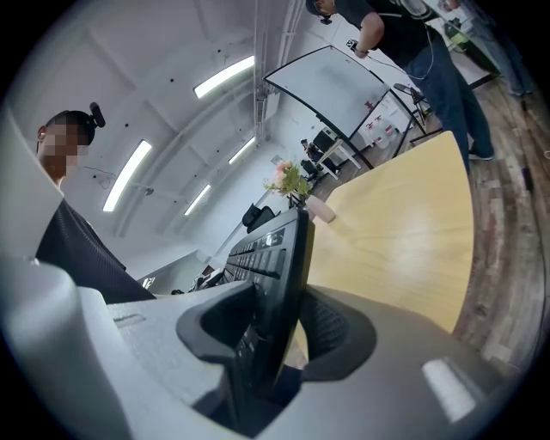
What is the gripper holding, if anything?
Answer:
A black keyboard
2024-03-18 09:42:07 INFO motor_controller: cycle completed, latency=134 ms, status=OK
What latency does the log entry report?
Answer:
134 ms
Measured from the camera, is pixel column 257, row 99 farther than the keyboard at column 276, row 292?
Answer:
yes
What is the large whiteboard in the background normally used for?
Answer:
Writing and drawing with markers
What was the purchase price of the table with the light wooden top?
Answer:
The price of the table cannot be determined from the photo.
